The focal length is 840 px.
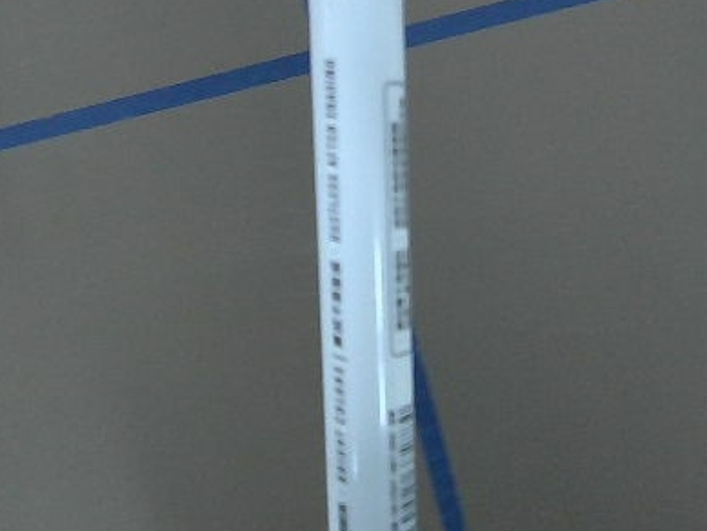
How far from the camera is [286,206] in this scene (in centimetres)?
38.1

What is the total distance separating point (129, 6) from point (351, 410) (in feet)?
0.990

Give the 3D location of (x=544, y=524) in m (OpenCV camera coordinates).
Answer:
(0.083, 0.113, 0.379)

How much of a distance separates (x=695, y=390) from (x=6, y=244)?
31.6cm

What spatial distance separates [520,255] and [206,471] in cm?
17.2

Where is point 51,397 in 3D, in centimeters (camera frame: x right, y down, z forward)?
(-14.0, 6.1, 38.8)

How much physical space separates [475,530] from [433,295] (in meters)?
0.105

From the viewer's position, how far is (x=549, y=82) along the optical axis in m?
0.375

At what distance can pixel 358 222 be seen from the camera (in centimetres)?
13.2

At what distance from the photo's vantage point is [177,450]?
386mm

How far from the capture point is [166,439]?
1.266ft

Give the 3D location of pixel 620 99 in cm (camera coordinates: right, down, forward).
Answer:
(11.7, -7.3, 37.4)

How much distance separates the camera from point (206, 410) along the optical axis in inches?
15.15

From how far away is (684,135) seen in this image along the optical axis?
37.3cm

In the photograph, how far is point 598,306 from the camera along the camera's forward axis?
1.236ft

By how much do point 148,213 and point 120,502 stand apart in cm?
13.3

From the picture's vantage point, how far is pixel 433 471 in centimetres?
38.2

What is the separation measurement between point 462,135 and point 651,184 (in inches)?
3.33
